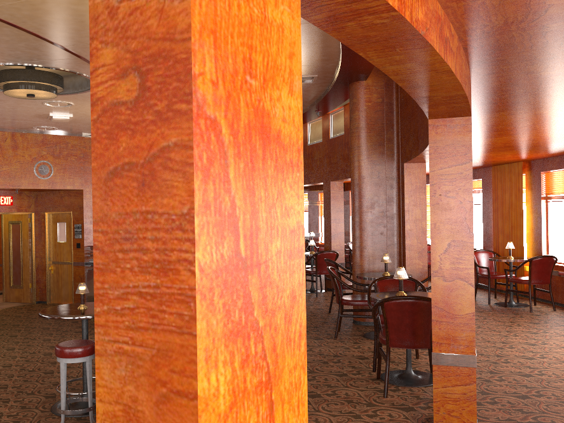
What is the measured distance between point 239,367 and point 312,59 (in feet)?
19.1

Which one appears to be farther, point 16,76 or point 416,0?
point 16,76

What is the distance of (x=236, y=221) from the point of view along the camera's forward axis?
100cm

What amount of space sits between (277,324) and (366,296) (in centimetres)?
588

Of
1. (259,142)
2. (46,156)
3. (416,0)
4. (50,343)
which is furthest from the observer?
(46,156)

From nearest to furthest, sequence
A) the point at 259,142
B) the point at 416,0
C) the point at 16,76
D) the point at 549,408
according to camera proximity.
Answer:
the point at 259,142
the point at 416,0
the point at 549,408
the point at 16,76

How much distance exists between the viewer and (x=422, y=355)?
18.8 ft

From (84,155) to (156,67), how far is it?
11476mm

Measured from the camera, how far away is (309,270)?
32.9 ft

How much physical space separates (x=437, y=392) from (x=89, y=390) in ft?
9.51

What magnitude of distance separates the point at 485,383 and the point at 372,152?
339cm

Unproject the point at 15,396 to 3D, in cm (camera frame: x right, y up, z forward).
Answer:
(-278, -193, 578)

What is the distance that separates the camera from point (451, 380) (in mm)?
3673

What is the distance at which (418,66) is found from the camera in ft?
7.76

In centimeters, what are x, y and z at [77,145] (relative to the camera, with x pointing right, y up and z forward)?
(-424, 138, 1161)

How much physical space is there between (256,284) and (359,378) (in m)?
4.18

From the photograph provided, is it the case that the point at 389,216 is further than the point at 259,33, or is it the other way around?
the point at 389,216

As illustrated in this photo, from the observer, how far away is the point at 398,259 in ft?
23.9

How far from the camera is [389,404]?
4.27 m

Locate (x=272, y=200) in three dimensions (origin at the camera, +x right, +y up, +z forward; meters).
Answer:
(-0.02, 0.02, 1.09)

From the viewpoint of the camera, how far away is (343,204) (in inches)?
418

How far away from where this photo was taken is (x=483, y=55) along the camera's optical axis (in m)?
2.94

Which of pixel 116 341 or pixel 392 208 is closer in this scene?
pixel 116 341
